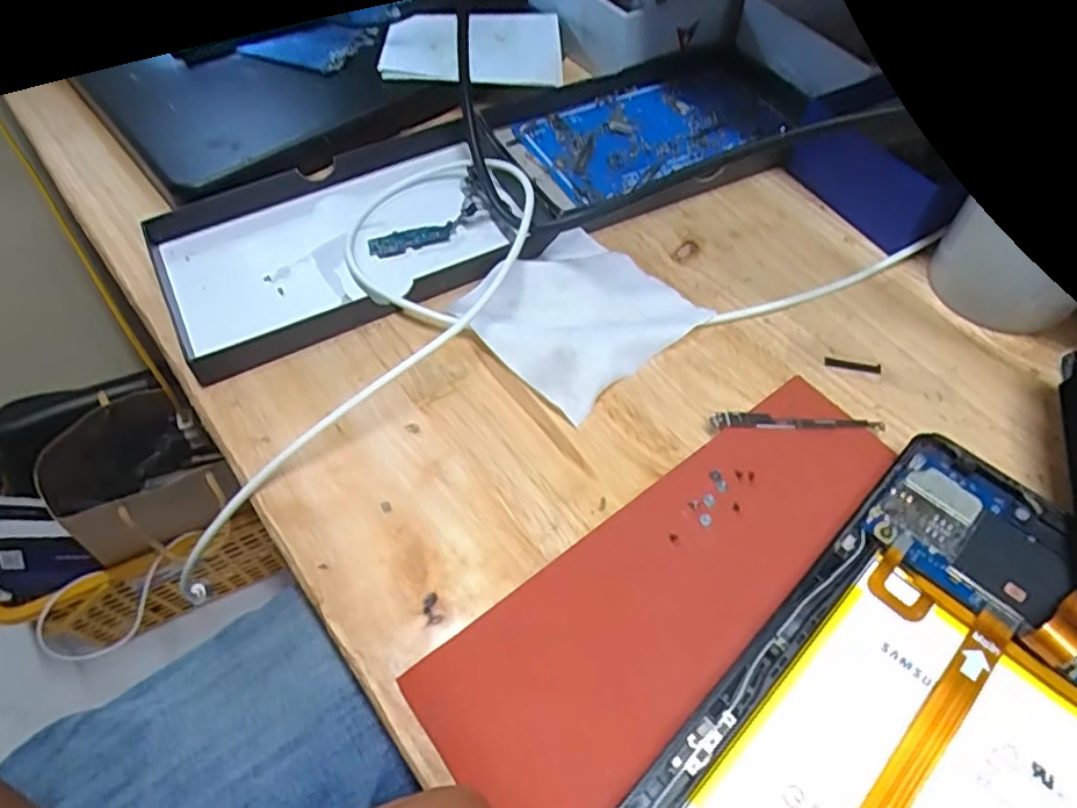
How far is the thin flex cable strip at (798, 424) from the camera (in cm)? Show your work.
Endpoints: (709, 421), (881, 422)
Real size ≈ 6.8 cm
Apparent size = √((881 − 709)² + (422 − 421)²) = 172 px
Focal length ≈ 680 px
Depth = focal length × real size / apparent size = 680 × 6.8 / 172 = 26.9 cm
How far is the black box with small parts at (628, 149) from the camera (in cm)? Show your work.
Endpoints: (527, 172), (799, 92)
Real size ≈ 15.3 cm
Apparent size = √((799 − 527)² + (172 − 92)²) = 284 px
Depth = focal length × real size / apparent size = 680 × 15.3 / 284 = 36.6 cm
